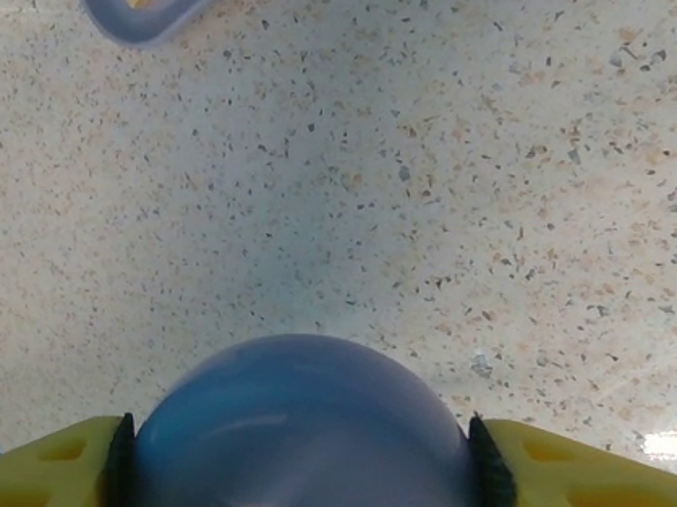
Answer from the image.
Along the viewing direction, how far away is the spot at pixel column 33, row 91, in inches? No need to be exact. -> Somewhere near 12 inches.
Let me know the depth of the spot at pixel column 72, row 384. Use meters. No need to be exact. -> That's 0.40 meters.
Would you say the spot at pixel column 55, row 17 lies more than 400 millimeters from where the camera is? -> No
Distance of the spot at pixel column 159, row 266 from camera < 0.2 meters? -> No
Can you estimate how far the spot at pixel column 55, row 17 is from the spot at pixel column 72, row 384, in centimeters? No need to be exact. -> Looks like 23 centimeters.
